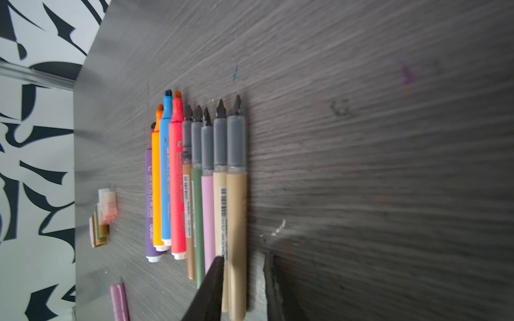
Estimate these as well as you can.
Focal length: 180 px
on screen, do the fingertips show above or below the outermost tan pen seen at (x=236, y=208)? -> Below.
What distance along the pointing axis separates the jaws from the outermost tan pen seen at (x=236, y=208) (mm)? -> Roughly 19 mm.
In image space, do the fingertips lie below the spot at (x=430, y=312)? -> No.
